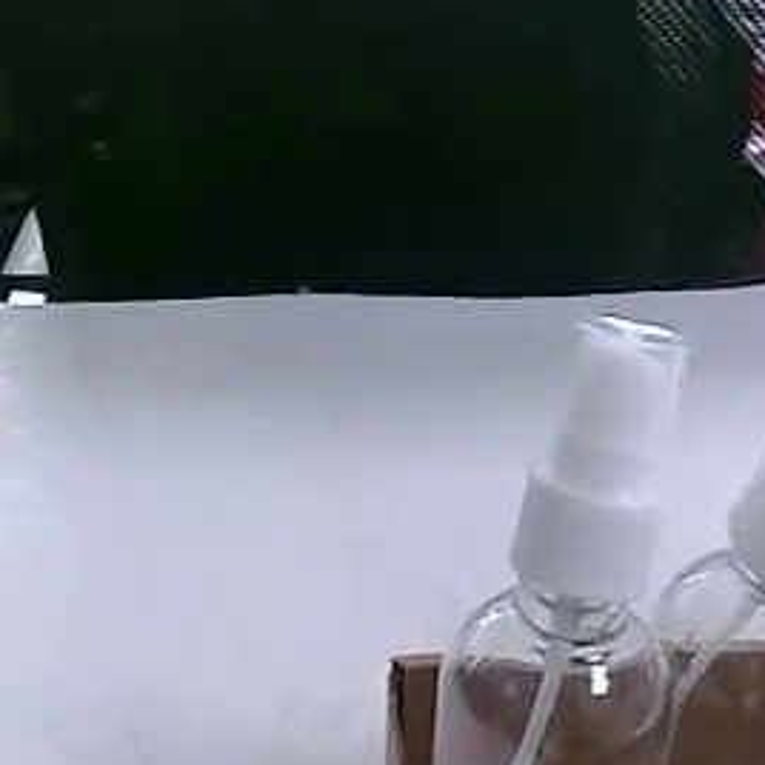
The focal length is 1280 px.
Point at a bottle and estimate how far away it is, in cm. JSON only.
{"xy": [555, 669], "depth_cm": 22.1}
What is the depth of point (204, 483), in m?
0.43
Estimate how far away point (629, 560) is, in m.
0.21
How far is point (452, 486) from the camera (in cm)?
43.4
